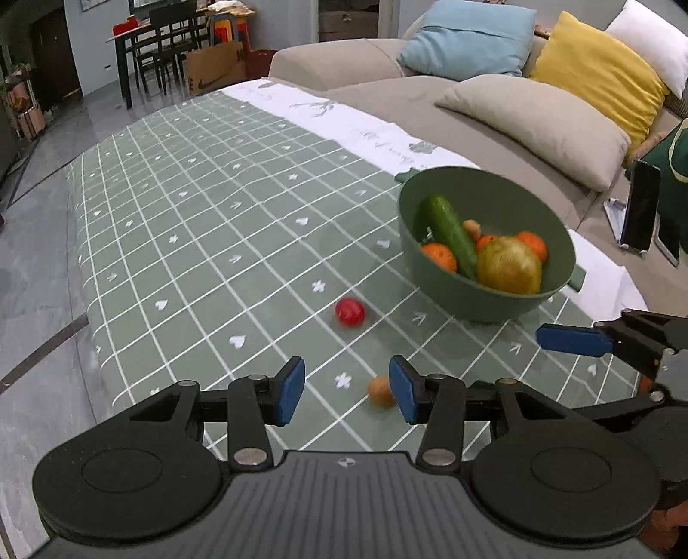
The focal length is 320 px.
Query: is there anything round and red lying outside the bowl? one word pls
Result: Yes
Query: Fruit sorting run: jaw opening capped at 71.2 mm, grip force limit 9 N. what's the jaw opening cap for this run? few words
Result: 71.2 mm
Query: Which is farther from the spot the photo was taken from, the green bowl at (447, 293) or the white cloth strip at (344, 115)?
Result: the white cloth strip
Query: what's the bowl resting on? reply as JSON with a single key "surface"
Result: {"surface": "table with a green checked cloth"}
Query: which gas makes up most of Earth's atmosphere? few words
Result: Nitrogen gas
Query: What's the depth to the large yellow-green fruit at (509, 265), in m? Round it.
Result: 0.25 m
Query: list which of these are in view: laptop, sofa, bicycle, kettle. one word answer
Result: Sofa
